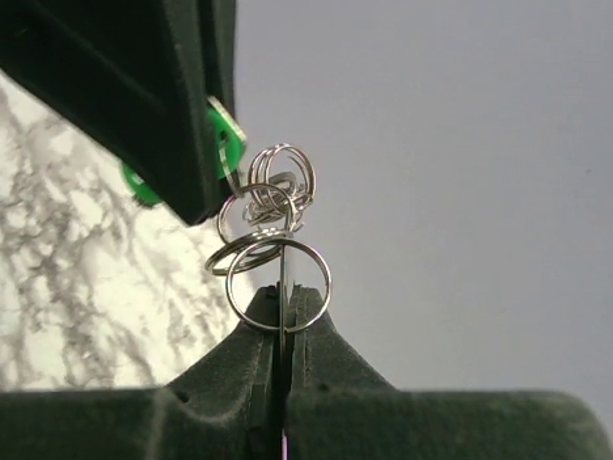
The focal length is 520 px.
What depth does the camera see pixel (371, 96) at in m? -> I'd say 0.741m.
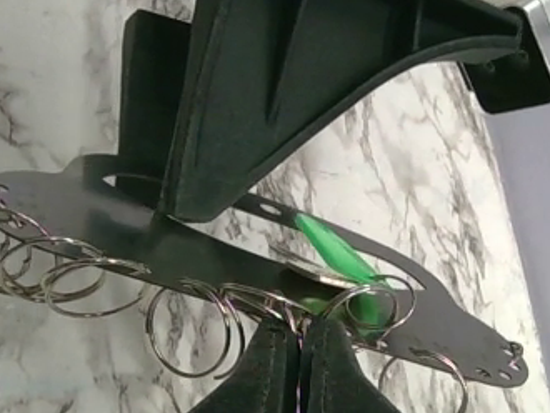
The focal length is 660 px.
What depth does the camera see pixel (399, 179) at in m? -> I'd say 0.546m.
